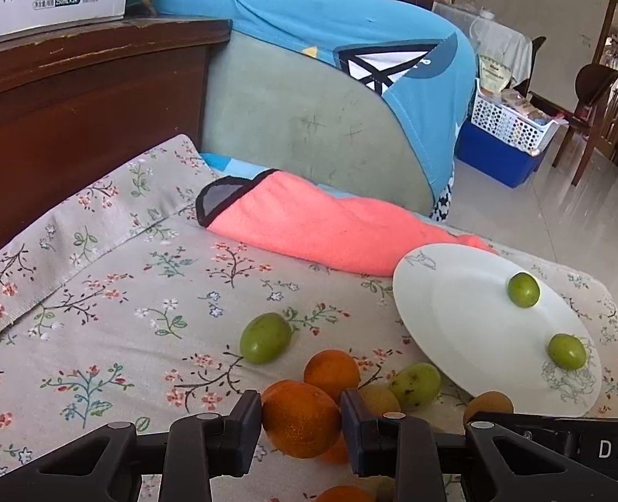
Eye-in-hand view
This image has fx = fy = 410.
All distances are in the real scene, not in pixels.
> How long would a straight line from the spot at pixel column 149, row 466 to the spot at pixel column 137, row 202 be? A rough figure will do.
12 in
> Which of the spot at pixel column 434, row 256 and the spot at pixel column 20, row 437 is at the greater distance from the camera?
the spot at pixel column 434, row 256
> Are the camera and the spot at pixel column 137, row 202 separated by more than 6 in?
yes
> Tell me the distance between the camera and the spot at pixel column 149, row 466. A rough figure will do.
3 in
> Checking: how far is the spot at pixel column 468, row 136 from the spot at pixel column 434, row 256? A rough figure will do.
63 in
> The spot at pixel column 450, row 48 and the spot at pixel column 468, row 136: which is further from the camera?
the spot at pixel column 468, row 136
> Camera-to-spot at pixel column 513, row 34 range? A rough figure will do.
78 in
